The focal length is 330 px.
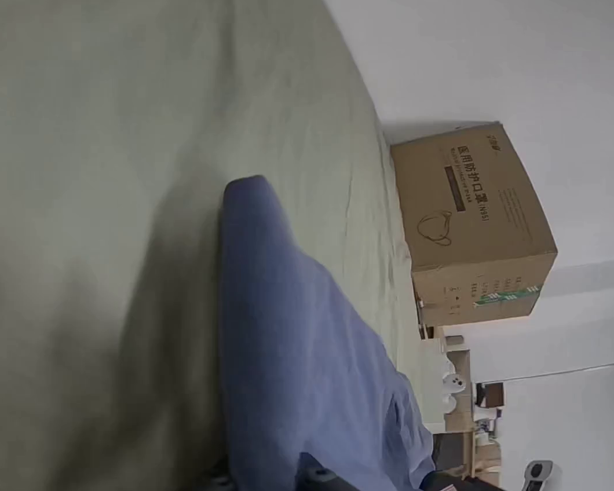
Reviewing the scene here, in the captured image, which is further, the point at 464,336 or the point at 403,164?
the point at 464,336

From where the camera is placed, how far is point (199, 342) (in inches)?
4.56

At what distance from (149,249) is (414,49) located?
3.796 feet

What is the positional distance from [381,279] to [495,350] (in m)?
2.992

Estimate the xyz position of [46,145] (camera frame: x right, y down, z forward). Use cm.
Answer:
(-7.3, -3.4, 7.4)

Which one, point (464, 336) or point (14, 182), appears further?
point (464, 336)

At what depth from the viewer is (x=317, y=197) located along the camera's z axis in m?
0.282

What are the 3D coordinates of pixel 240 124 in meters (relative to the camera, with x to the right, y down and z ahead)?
(-0.036, -0.072, 0.185)

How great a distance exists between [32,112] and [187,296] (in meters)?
0.085

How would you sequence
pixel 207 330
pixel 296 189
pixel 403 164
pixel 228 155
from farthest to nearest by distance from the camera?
pixel 403 164 → pixel 296 189 → pixel 228 155 → pixel 207 330

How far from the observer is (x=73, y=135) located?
0.084 m

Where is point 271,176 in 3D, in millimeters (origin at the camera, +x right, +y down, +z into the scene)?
(-21, -44, 207)

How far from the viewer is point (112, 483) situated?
2.54 inches

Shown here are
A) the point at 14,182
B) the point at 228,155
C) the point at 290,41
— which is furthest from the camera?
the point at 290,41

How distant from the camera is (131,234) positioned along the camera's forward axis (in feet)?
0.324

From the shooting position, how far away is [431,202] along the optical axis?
1.122 m

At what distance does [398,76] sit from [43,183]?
3.969ft

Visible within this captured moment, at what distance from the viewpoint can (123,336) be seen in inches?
3.38

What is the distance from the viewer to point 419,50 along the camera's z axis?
95.9 centimetres

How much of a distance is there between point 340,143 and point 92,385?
40.2 centimetres

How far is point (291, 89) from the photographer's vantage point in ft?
0.944

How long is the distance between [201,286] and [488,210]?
1.114m

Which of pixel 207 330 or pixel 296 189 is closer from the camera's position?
pixel 207 330
